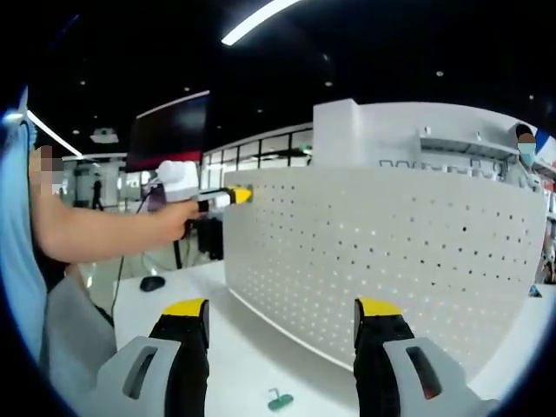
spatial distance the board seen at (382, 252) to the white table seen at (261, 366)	30.6 cm
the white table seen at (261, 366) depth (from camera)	26.9 cm
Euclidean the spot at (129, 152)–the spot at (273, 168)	98.2 cm
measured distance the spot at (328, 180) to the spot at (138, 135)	105.4 cm
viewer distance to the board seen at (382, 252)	22.3 cm
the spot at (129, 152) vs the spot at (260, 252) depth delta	33.8 cm
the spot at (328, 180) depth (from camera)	27.8 cm
